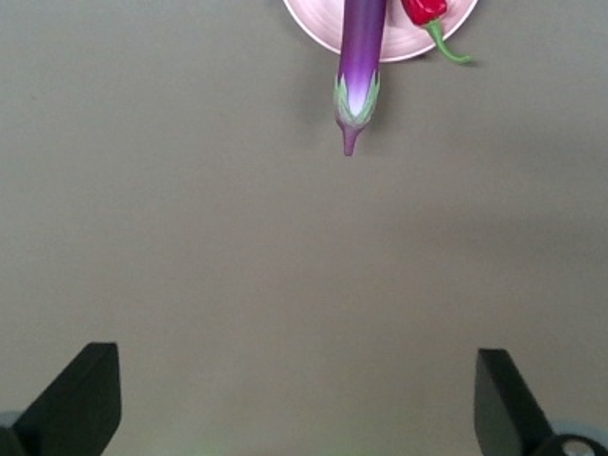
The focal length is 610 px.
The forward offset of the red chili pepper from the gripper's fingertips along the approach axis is 0.397 meters.
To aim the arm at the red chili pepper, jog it 0.087 meters right and 0.167 meters up.
